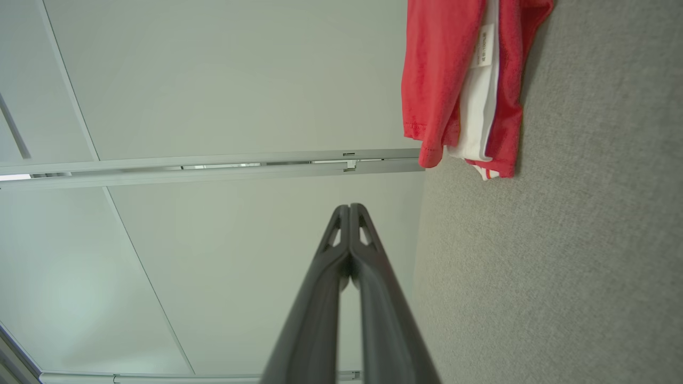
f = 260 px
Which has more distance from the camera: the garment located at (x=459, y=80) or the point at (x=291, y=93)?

The point at (x=291, y=93)

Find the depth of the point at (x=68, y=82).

Around 638 millimetres

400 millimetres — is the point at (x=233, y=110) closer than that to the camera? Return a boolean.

False

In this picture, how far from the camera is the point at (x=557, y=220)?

Around 148 millimetres

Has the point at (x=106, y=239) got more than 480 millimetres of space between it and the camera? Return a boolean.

True

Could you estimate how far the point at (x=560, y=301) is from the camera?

Around 149 millimetres

